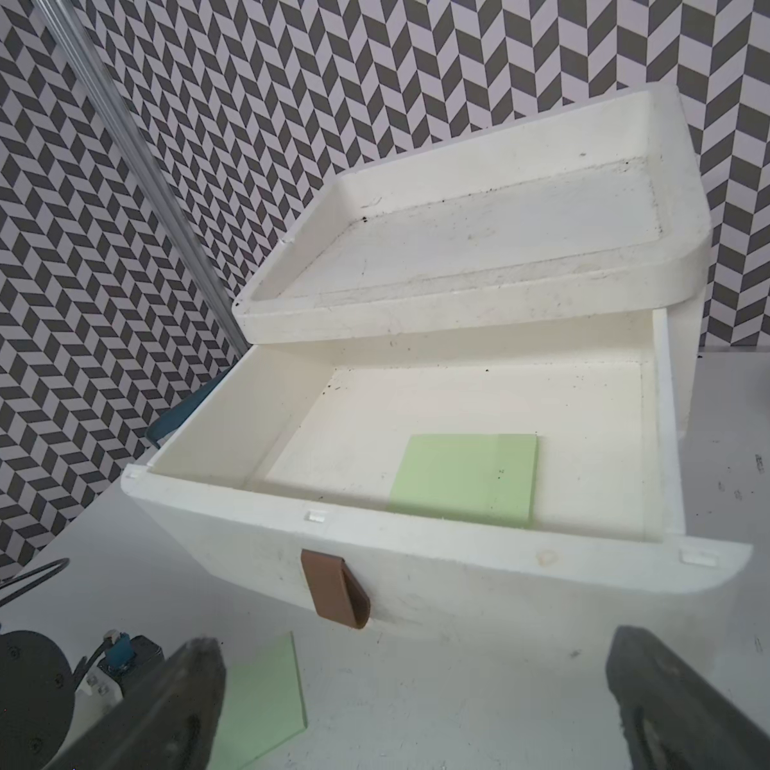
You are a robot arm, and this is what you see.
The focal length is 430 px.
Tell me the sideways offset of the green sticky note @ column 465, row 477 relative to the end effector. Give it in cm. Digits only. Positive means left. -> -4.1
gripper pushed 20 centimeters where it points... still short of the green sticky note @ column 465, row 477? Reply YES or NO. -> NO
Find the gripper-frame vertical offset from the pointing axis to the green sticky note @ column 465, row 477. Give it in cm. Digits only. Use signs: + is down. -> 5.3
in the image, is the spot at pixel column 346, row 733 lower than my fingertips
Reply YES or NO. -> YES
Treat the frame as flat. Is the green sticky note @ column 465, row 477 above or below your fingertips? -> above
